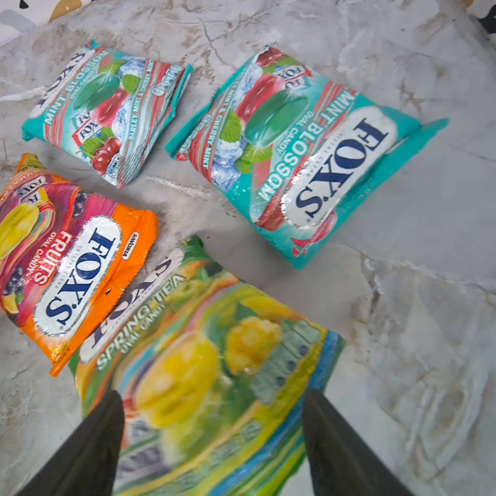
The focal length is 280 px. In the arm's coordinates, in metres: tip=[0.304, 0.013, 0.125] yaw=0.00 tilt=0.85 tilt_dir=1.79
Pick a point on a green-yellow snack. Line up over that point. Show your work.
Green-yellow snack: pixel (199, 343)
Going straight down, the gripper lands at: (232, 389)
Error right in the image ~ -0.017 m
Error up in the image ~ 0.020 m
Image right, in the arm's axes = (cos(yaw), sin(yaw)) = (cos(0.00), sin(0.00)) = (1.000, 0.000)
Image up, in the arm's axes = (-sin(yaw), cos(yaw)) = (0.000, 1.000)
Move = error right * image right + error up * image up = -0.017 * (1.000, 0.000) + 0.020 * (0.000, 1.000) = (-0.017, 0.020) m
New position = tip + move = (0.304, 0.013) + (-0.017, 0.020) = (0.287, 0.033) m
Distance to move = sqrt((-0.017)**2 + 0.020**2) = 0.026 m
Already lined up (within 0.02 m)? 0.026 >= 0.02, so no
